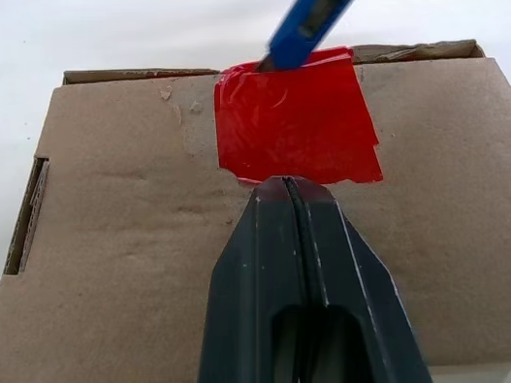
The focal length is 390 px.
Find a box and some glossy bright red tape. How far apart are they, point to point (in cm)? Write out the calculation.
Box: at (130, 212), depth ≈ 10.1 cm
Glossy bright red tape: at (301, 121), depth ≈ 11.4 cm
Difference in the image plane ≈ 5.3 cm
Depth difference = 11.4 − 10.1 = 1.3 cm
Total distance = √(difference in the image plane² + depth difference²) = √(5.3² + 1.3²) = 5.5 cm
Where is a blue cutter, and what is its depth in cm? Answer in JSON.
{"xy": [296, 34], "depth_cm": 11.4}
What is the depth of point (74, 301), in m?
0.088
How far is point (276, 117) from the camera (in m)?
0.114
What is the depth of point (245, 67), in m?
0.124
